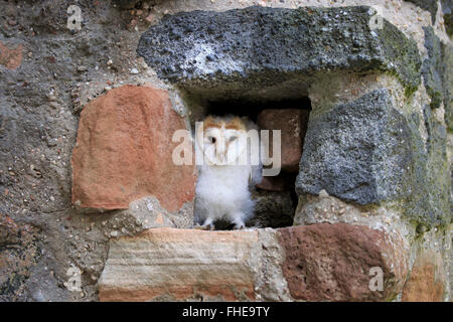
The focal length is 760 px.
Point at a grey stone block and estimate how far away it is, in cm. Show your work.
Position in the image: (274, 48)
Endpoints: (137, 52), (415, 46)
Span in the image = √((415 - 137)² + (52 - 46)²) = 278 px
Actual span ≈ 65.0 cm
Distance = focal length × actual span / span in the image = 760 × 65.0 / 278 = 177.7 cm
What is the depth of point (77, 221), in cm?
174.1
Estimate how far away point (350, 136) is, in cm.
172.3
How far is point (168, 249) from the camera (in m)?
1.704
